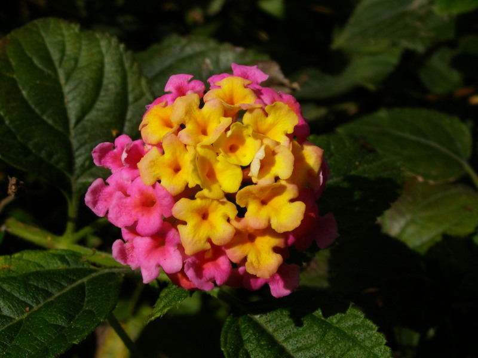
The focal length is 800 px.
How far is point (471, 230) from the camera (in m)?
0.167
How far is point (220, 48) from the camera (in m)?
0.160
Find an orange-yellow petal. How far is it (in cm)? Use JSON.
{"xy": [272, 206], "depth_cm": 10.5}
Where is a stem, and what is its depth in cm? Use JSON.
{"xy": [57, 243], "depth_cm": 13.6}
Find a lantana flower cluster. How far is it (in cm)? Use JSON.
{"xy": [216, 185], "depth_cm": 10.4}
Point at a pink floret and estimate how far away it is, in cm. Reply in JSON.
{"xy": [141, 207], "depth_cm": 10.7}
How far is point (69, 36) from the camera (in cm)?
14.2
